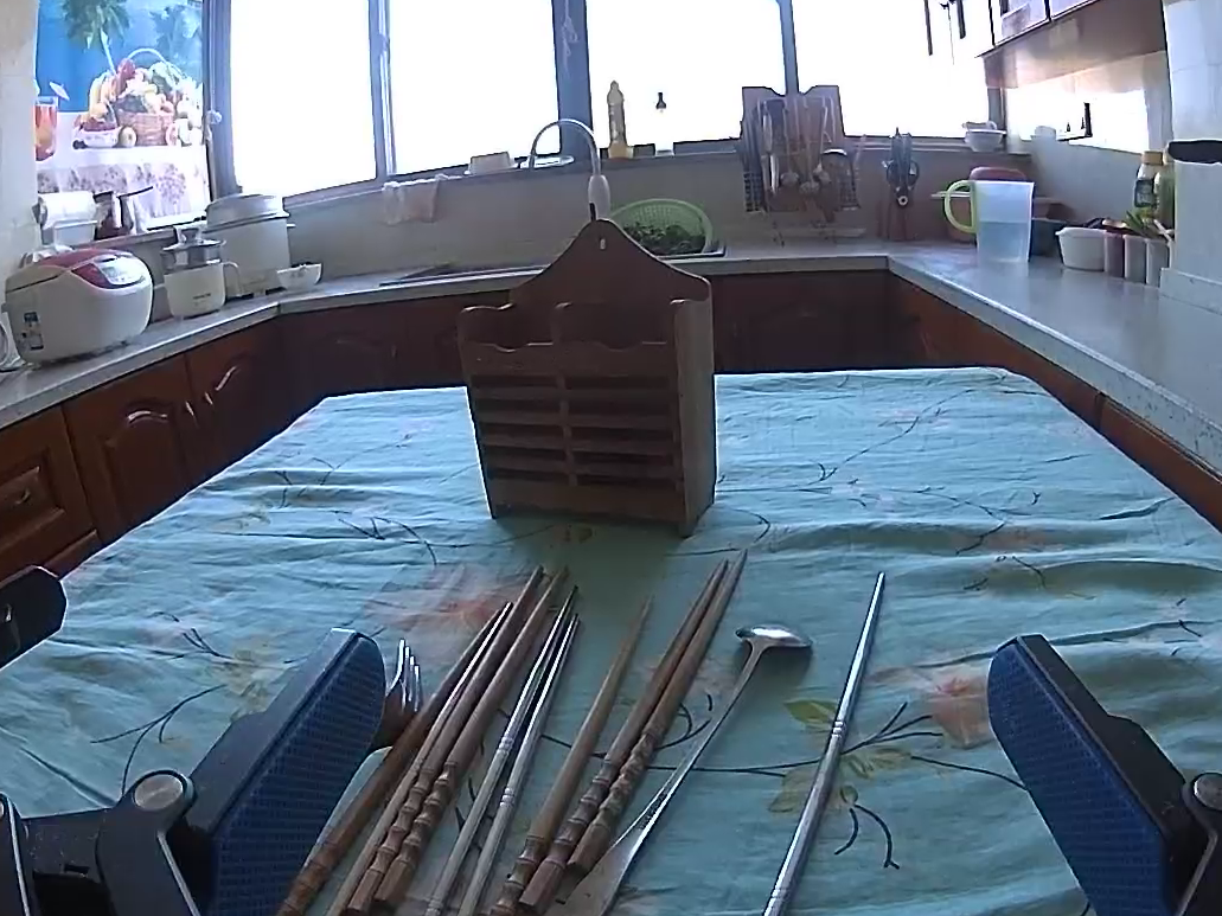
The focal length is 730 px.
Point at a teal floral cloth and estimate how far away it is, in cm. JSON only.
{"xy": [964, 538], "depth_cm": 37.3}
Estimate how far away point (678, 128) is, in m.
2.178
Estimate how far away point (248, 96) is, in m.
2.085
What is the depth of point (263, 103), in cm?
210.1
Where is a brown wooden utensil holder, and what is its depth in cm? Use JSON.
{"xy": [593, 408], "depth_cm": 41.0}
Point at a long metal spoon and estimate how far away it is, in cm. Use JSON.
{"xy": [619, 871], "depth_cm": 19.2}
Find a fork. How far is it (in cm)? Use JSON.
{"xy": [403, 686], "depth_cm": 27.8}
